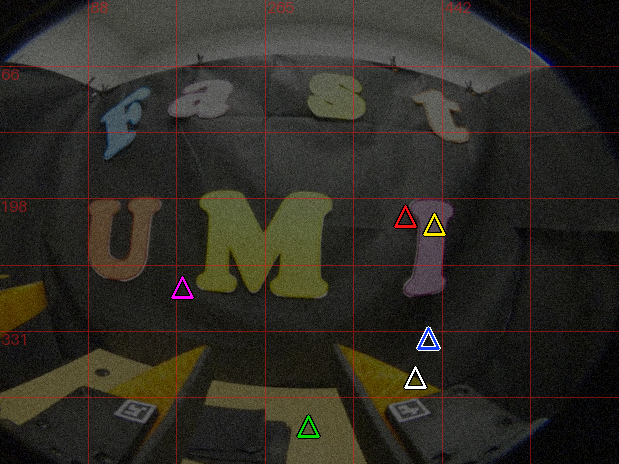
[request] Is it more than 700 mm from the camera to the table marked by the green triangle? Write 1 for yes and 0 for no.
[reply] 0
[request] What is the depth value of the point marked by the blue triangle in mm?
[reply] 613 mm
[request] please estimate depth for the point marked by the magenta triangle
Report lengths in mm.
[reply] 568 mm
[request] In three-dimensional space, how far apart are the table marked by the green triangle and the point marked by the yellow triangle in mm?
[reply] 697 mm
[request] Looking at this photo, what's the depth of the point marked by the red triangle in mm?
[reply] 624 mm
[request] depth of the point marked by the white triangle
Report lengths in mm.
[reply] 603 mm
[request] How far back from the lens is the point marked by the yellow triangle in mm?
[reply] 622 mm
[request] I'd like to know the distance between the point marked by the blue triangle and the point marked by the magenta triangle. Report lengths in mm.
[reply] 758 mm
